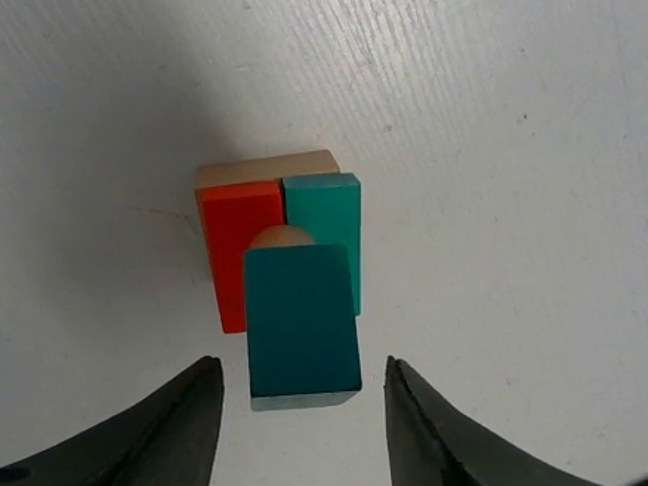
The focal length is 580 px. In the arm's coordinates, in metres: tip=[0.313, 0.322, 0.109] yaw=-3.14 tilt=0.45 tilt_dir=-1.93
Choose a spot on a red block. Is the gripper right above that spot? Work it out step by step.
Red block: pixel (235, 214)
Spot straight below the gripper: (302, 369)
Gap right in the picture ≈ -0.014 m
Gap up in the picture ≈ 0.025 m
Picture right, in the arm's axes = (cos(yaw), sin(yaw)) = (cos(-3.14), sin(-3.14)) = (-1.000, -0.002)
Picture up, in the arm's axes = (-sin(yaw), cos(yaw)) = (0.002, -1.000)
Move = gap right × picture right + gap up × picture up = -0.014 × (-1.000, -0.002) + 0.025 × (0.002, -1.000) = (0.014, -0.025) m
Goal = tip + move = (0.313, 0.322) + (0.014, -0.025) = (0.327, 0.297) m
Length of the move = √(0.014² + (-0.025)²) = 0.029 m
Lined up (within 0.02 m)? 0.029 ≥ 0.02, so no
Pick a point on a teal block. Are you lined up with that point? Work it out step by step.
Teal block: pixel (299, 295)
Spot straight below the gripper: (302, 369)
Gap right in the picture ≈ -0.001 m
Gap up in the picture ≈ 0.024 m
Picture right, in the arm's axes = (cos(yaw), sin(yaw)) = (cos(-3.14), sin(-3.14)) = (-1.000, -0.002)
Picture up, in the arm's axes = (-sin(yaw), cos(yaw)) = (0.002, -1.000)
Move = gap right × picture right + gap up × picture up = -0.001 × (-1.000, -0.002) + 0.024 × (0.002, -1.000) = (0.001, -0.024) m
Goal = tip + move = (0.313, 0.322) + (0.001, -0.024) = (0.314, 0.298) m
Length of the move = √(0.001² + (-0.024)²) = 0.024 m
Lined up (within 0.02 m)? 0.024 ≥ 0.02, so no
